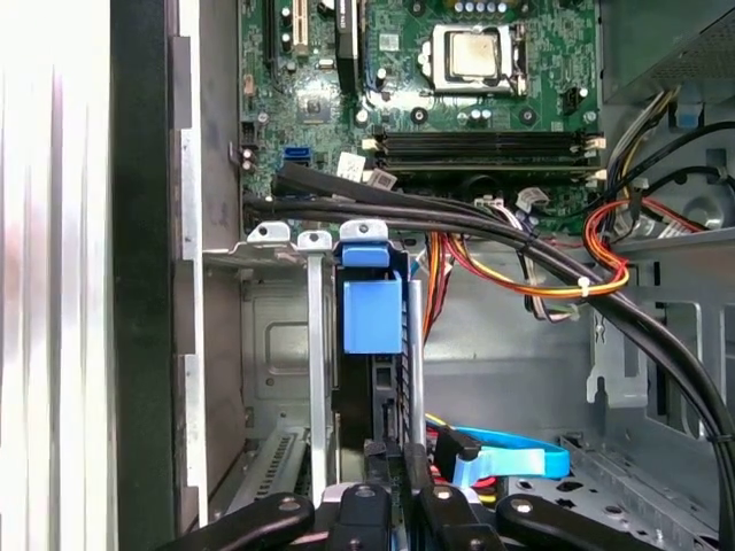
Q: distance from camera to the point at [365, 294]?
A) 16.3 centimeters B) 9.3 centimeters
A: A)
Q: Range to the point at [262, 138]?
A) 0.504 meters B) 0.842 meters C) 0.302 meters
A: C)
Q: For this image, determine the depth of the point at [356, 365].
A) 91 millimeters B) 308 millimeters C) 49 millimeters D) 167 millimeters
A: D)
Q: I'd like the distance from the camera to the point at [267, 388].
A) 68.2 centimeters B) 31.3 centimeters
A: B)
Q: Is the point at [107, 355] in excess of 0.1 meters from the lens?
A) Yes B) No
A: A)
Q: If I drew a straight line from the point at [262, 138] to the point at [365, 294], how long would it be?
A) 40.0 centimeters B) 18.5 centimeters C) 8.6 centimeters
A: B)
